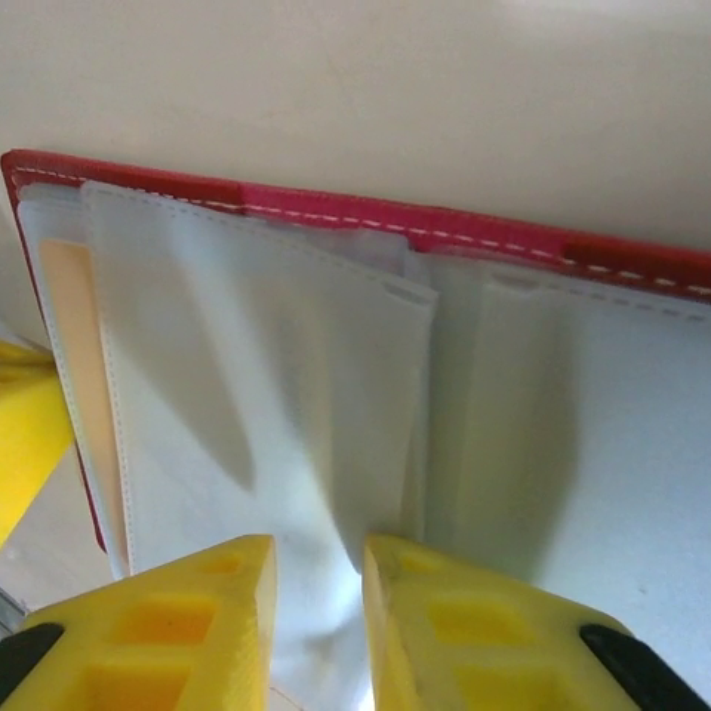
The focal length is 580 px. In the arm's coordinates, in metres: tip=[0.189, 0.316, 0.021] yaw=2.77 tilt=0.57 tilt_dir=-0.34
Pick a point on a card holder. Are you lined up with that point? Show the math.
Card holder: at (480, 236)
Where the gripper would land: (338, 544)
Error right in the picture ≈ 0.016 m
Error up in the picture ≈ 0.055 m
Picture right, in the arm's axes = (cos(yaw), sin(yaw)) = (cos(2.77), sin(2.77)) = (-0.932, 0.363)
Picture up, in the arm's axes = (-sin(yaw), cos(yaw)) = (-0.363, -0.932)
Move = error right × picture right + error up × picture up = 0.016 × (-0.932, 0.363) + 0.055 × (-0.363, -0.932) = (-0.035, -0.045) m
Goal = tip + move = (0.189, 0.316) + (-0.035, -0.045) = (0.154, 0.271) m
Length of the move = √((-0.035)² + (-0.045)²) = 0.057 m
Lined up (within 0.02 m)? 0.057 ≥ 0.02, so no
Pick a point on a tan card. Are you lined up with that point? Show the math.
Tan card: at (88, 341)
Where the gripper would land: (338, 544)
Error right in the picture ≈ -0.057 m
Error up in the picture ≈ 0.023 m
Picture right, in the arm's axes = (cos(yaw), sin(yaw)) = (cos(2.77), sin(2.77)) = (-0.932, 0.363)
Picture up, in the arm's axes = (-sin(yaw), cos(yaw)) = (-0.363, -0.932)
Move = error right × picture right + error up × picture up = -0.057 × (-0.932, 0.363) + 0.023 × (-0.363, -0.932) = (0.045, -0.042) m
Goal = tip + move = (0.189, 0.316) + (0.045, -0.042) = (0.234, 0.274) m
Length of the move = √(0.045² + (-0.042)²) = 0.062 m
Lined up (within 0.02 m)? 0.062 ≥ 0.02, so no
